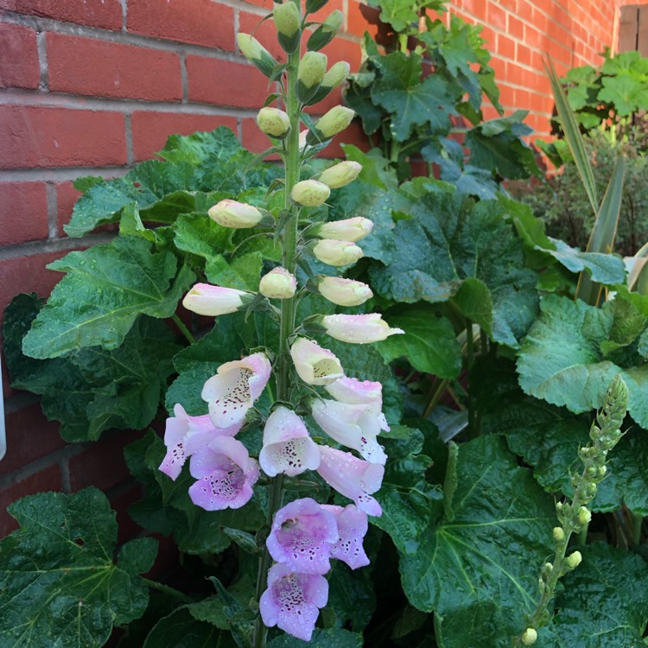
Q: Could a parallel gripper set to 0.33 feet close around the green leaf at x=92, y=376? Reply YES or NO.
A: NO.
Q: Along the viewing direction, how far away is the individual red brick at x=112, y=69 in feet? Reply in plain English.
A: From the lens, the individual red brick at x=112, y=69 is about 4 feet away.
Q: How much distance lies between the slender grass-like leaf at x=572, y=136 and the individual red brick at x=112, y=69, point to point in feet? Reply in plain English.
A: The vector from the slender grass-like leaf at x=572, y=136 to the individual red brick at x=112, y=69 has a length of 3 feet.
